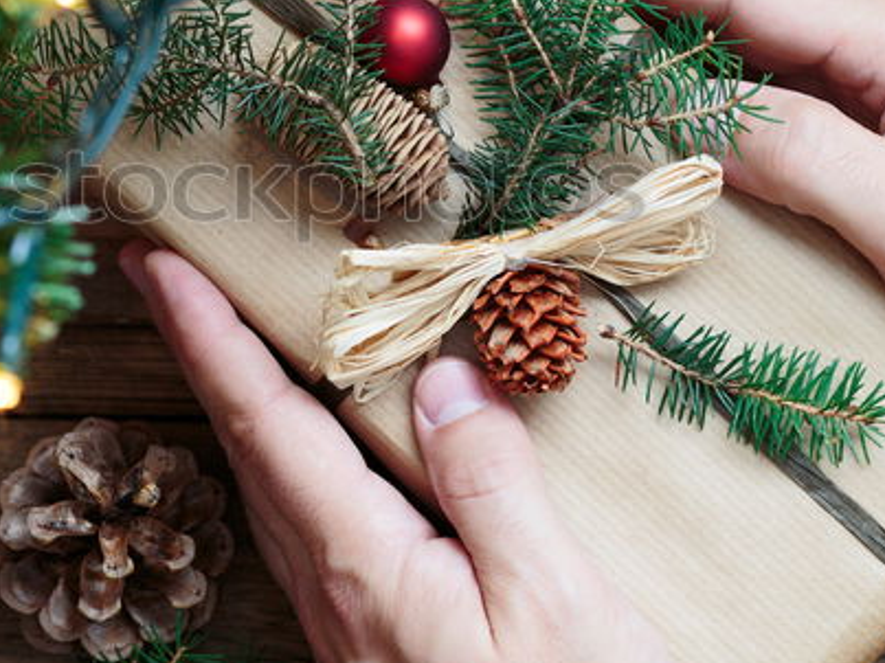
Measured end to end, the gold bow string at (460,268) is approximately 3.7 inches.
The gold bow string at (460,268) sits 16.4 inches from the camera.
